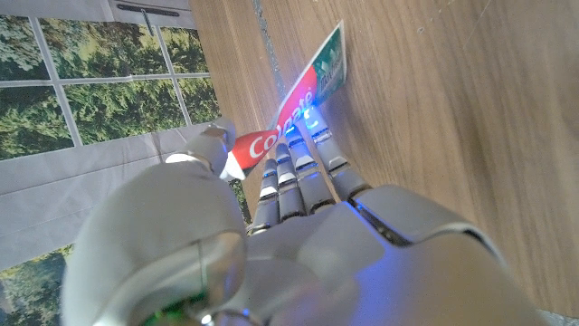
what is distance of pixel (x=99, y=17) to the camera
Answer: approximately 42.4 centimeters
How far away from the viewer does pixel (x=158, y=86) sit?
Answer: approximately 46.7 centimeters
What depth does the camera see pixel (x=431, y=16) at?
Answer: approximately 16.3 centimeters
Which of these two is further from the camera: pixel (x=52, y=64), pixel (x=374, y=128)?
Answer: pixel (x=52, y=64)
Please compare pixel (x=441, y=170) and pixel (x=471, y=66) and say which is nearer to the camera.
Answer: pixel (x=471, y=66)
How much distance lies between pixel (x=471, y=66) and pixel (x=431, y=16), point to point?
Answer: approximately 4.9 centimeters
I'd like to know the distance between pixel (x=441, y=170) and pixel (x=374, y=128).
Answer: approximately 7.1 centimeters
